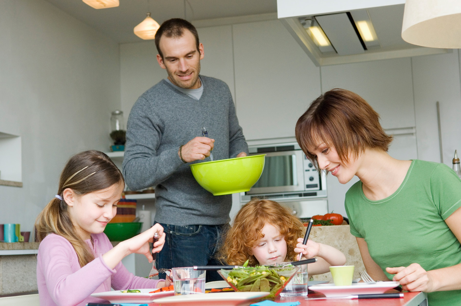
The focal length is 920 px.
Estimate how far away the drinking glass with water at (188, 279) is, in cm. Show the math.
Edge pixels: (172, 280), (205, 280)
Real size ~ 7.4 cm
Apparent size = 205 - 172 = 33 px
Distance = focal length * real size / apparent size = 920 * 7.4 / 33 = 206.3 cm
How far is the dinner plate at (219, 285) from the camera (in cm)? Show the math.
Edge pixels: (204, 287), (229, 285)
Real size ~ 7.0 cm
Apparent size = sqrt((229 - 204)**2 + (287 - 285)**2) = 25 px
Distance = focal length * real size / apparent size = 920 * 7.0 / 25 = 257.6 cm
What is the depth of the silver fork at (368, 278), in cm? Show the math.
Edge pixels: (360, 271), (372, 283)
Real size ~ 4.2 cm
Apparent size = sqrt((372 - 360)**2 + (283 - 271)**2) = 17 px
Distance = focal length * real size / apparent size = 920 * 4.2 / 17 = 227.3 cm
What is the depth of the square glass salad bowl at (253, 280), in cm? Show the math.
Edge pixels: (217, 271), (297, 271)
Real size ~ 17.8 cm
Apparent size = 297 - 217 = 80 px
Distance = focal length * real size / apparent size = 920 * 17.8 / 80 = 204.7 cm
